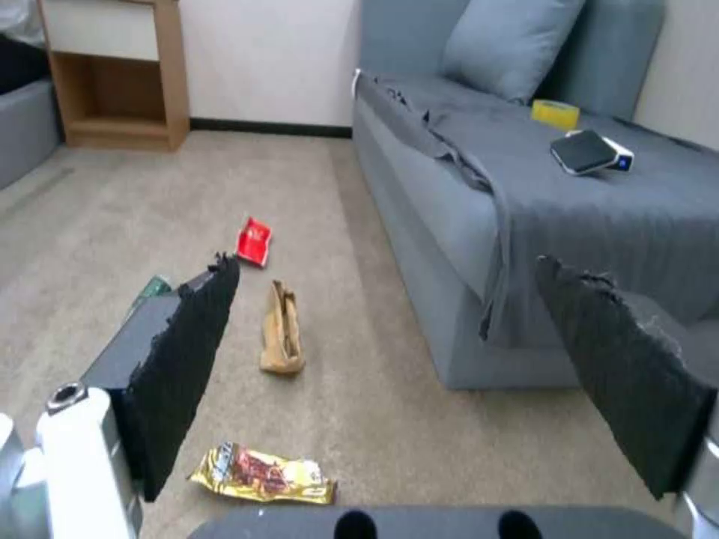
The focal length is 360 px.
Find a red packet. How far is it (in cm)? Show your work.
Position in the image: (253, 240)
Endpoints: (239, 234), (268, 247)
Apparent size = sqrt((268 - 239)^2 + (247 - 234)^2) = 32 px
Physical size ≈ 8.1 cm
Depth = focal length * physical size / apparent size = 360 * 8.1 / 32 = 91.1 cm
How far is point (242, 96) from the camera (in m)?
1.81
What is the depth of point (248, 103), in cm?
182.8
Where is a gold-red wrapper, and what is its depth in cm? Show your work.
Position in the image: (233, 470)
Endpoints: (200, 462), (334, 493)
Apparent size = sqrt((334 - 200)^2 + (493 - 462)^2) = 138 px
Physical size ≈ 18.9 cm
Depth = focal length * physical size / apparent size = 360 * 18.9 / 138 = 49.3 cm
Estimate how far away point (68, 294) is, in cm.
79.0
